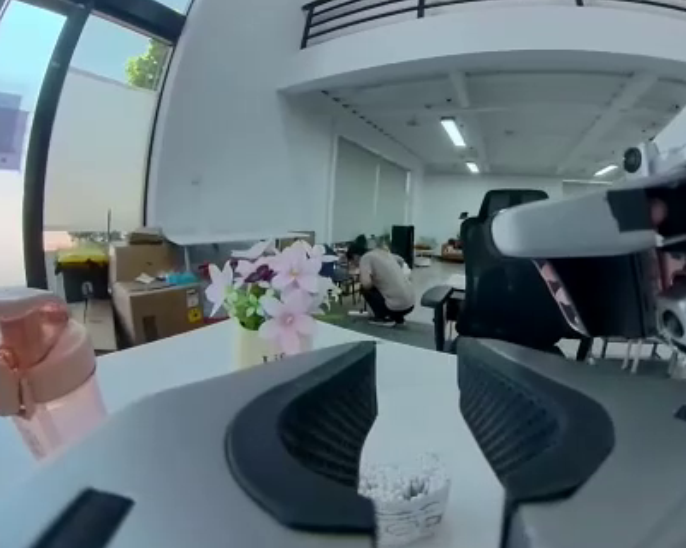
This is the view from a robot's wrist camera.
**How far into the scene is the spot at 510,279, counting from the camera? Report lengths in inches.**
38.5 in

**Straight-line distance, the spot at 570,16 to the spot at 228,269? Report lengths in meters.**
2.603 m

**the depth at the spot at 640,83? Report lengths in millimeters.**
867 mm

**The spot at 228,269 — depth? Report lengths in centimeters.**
34.0 cm

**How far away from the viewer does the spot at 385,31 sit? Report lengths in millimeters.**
1686 mm

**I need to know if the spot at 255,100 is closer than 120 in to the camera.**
Yes

